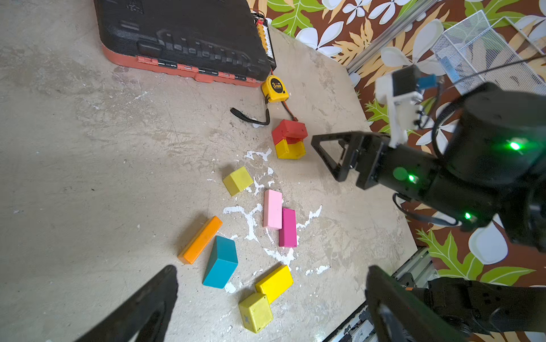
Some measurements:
**The beige table near 88,177 — depth?**
21.3 cm.

**Which is farther away in this picture, the whole tower near 291,130 or the yellow bar near 274,283?**
The whole tower.

**Farther one, the orange bar near 200,239 or the pink bar near 272,209?**
The pink bar.

**The lime-yellow cube near 237,180 less wide than 2 cm? Write 1 for yes and 0 for no.**
0

**width of the teal block near 221,262?**
3.7 cm.

**For the log: distance between the whole tower near 291,130 and the yellow bar near 274,283?**
25.0 cm.

**How wide is the whole tower near 291,130, so I know how far to open the claw?**
6.9 cm.

